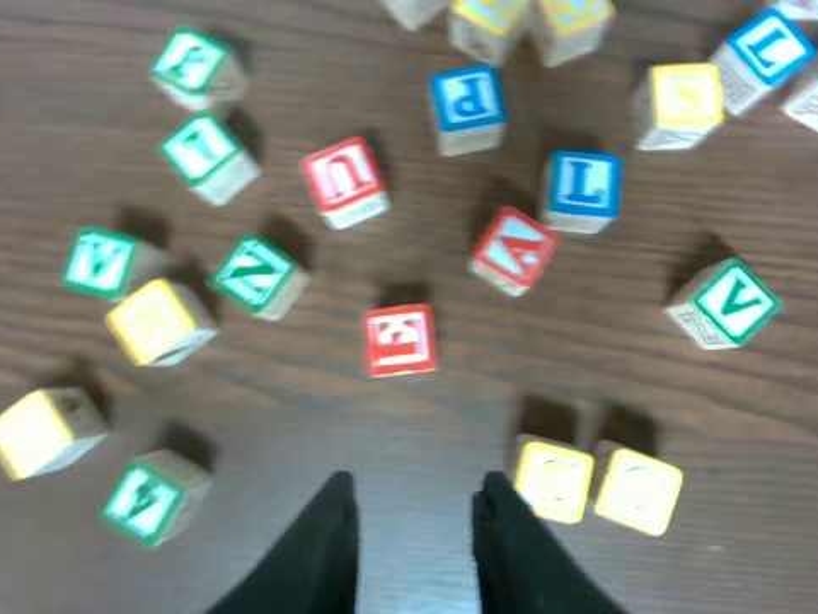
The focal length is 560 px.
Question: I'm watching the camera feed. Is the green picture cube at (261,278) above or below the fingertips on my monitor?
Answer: Above

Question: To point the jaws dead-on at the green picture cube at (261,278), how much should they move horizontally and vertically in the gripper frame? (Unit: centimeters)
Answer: 6.9 cm left, 2.8 cm down

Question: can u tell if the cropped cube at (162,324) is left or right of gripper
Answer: Left

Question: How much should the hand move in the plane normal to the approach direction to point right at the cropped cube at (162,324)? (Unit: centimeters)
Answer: 11.5 cm left, 4.7 cm down

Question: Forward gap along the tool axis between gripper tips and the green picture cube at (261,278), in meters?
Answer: 0.165 m

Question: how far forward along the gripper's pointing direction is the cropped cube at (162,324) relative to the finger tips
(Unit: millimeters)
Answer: 155 mm

